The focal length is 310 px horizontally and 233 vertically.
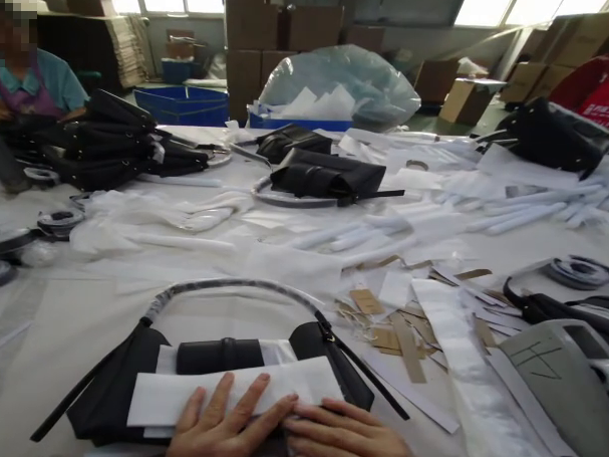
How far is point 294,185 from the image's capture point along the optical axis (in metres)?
0.857

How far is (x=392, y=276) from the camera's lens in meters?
0.614

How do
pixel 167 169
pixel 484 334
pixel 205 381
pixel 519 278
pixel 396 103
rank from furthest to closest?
pixel 396 103
pixel 167 169
pixel 519 278
pixel 484 334
pixel 205 381

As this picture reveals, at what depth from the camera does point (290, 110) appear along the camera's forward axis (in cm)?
184.9

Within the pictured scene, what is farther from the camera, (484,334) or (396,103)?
(396,103)

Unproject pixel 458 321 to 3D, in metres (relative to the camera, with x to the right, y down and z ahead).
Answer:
(0.250, 0.204, 0.510)

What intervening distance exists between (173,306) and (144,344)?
0.484 feet

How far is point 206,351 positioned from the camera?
0.354 meters

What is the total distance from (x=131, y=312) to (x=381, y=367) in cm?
40.7

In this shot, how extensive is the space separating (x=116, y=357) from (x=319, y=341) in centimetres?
25.1

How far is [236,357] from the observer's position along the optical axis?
1.149 feet

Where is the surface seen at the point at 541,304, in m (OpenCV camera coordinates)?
(0.381, 0.167, 0.526)

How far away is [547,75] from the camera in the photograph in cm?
524.2

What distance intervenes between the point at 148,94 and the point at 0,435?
2.726m

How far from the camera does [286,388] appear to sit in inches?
11.81

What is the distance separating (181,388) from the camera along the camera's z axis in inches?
11.46

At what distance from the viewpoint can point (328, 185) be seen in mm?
847

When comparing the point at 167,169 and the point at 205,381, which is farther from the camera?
the point at 167,169

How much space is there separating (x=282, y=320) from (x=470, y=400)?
288mm

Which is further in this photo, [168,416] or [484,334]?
[484,334]

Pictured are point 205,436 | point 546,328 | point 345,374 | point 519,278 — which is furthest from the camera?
point 519,278

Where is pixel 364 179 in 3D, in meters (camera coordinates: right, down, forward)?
(0.145, -0.151, 0.868)

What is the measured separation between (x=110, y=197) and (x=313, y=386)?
0.730 m
